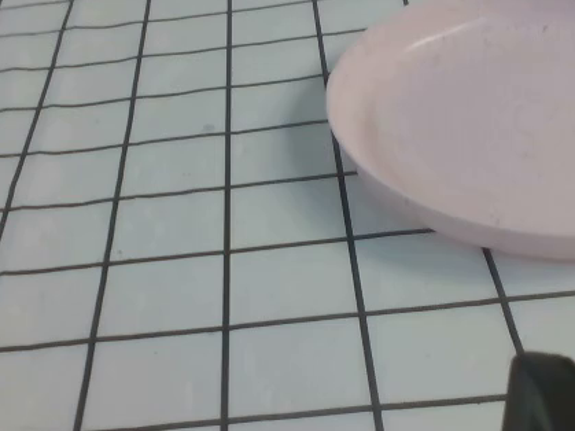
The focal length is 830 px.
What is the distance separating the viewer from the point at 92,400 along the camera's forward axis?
0.901ft

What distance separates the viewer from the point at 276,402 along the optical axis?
26.5 centimetres

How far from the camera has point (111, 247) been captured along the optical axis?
0.331m

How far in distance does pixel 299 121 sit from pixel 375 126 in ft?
0.120

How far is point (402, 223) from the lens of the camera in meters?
0.320

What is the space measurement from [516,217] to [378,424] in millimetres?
105

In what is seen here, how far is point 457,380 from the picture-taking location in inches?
10.34

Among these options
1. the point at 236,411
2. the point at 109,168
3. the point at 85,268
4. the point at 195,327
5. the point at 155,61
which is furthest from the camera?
the point at 155,61

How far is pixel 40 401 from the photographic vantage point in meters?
0.277

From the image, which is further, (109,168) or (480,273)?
(109,168)

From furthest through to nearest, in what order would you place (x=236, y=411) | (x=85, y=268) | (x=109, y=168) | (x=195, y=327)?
(x=109, y=168)
(x=85, y=268)
(x=195, y=327)
(x=236, y=411)

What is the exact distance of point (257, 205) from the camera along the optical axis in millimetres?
340

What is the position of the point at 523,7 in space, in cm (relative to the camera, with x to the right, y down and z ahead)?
(11.4, -10.1, 41.3)

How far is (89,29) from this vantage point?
0.471m

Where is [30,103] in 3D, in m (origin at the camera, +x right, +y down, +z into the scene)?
(-0.130, -0.057, 0.419)

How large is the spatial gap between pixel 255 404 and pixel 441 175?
12.8 centimetres

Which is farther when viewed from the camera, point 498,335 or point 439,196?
point 439,196

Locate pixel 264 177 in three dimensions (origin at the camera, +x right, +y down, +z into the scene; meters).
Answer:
(-0.010, -0.016, 0.353)

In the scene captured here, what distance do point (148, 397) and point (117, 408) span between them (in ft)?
0.036

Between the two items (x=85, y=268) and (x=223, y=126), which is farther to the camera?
(x=223, y=126)

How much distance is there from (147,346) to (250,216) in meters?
0.073

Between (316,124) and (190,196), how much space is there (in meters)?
0.070

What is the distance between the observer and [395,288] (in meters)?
0.296
